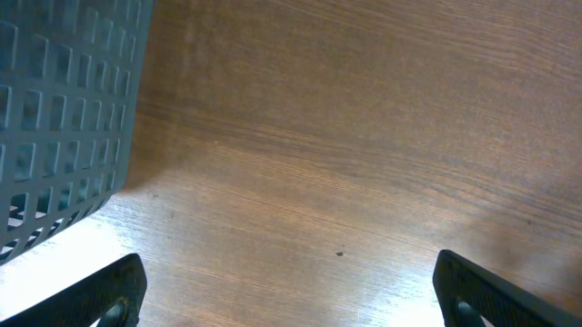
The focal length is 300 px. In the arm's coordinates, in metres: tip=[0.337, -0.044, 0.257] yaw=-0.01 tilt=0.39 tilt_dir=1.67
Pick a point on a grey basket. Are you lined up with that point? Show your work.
Grey basket: pixel (74, 40)
Spot straight below the gripper: (300, 177)
Gap right in the picture ≈ -0.174 m
Gap up in the picture ≈ 0.118 m
Picture right, in the arm's axes = (cos(yaw), sin(yaw)) = (cos(-0.01), sin(-0.01)) = (1.000, -0.010)
Picture up, in the arm's axes = (-sin(yaw), cos(yaw)) = (0.010, 1.000)
Move = gap right · picture right + gap up · picture up = -0.174 · (1.000, -0.010) + 0.118 · (0.010, 1.000) = (-0.173, 0.120) m
Target = tip + move = (0.337, -0.044) + (-0.173, 0.120) = (0.164, 0.076) m
Distance to move = √((-0.173)² + 0.120²) = 0.211 m
Lined up (within 0.02 m)? 0.211 ≥ 0.02, so no
